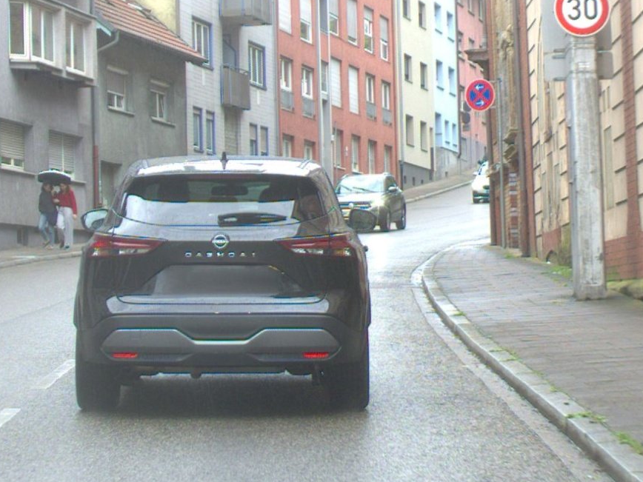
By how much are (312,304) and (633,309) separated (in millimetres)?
13525

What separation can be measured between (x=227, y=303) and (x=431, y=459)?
4.86 ft

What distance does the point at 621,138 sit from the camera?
101 feet

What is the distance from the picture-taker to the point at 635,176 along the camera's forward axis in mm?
28724

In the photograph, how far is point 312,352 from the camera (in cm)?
1471

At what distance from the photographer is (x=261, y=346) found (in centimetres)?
1469

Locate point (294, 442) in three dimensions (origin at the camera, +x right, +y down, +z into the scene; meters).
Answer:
(-0.16, 1.19, 15.18)

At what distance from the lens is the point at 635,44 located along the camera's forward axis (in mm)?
27001

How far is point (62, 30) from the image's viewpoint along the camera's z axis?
200 feet

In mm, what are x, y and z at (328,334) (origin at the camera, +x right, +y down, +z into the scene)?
(39, 541, 14819)

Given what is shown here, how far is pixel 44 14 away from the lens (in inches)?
2353

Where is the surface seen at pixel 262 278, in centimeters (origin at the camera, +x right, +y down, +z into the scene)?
(-34, 21, 1451)

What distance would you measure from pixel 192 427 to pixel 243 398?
337 mm

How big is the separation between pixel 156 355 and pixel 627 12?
13279 millimetres

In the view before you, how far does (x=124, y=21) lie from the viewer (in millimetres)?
66293

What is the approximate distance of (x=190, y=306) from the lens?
14499 millimetres
